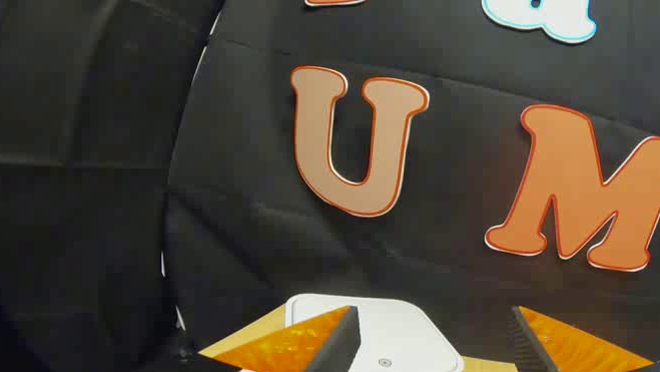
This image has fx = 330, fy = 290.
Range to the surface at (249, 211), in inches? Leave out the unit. 33.4
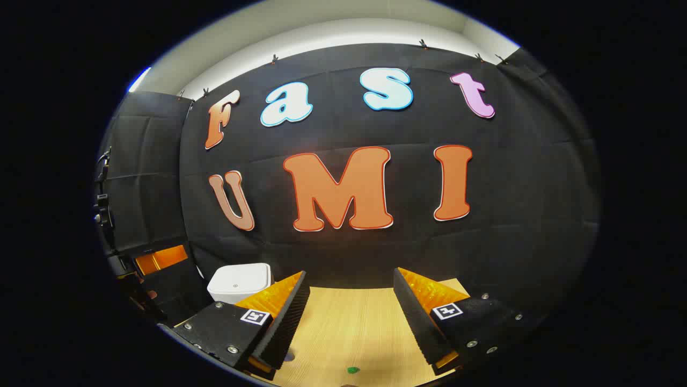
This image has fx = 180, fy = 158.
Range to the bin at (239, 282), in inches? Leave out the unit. 14.3
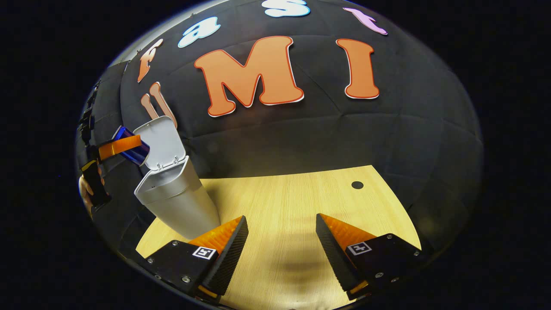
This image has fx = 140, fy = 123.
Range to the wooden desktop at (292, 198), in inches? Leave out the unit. 20.6
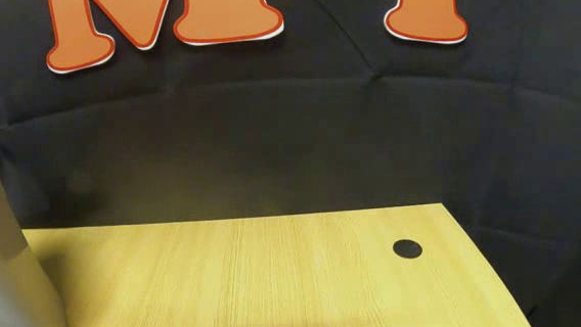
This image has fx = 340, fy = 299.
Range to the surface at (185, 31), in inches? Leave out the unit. 16.2
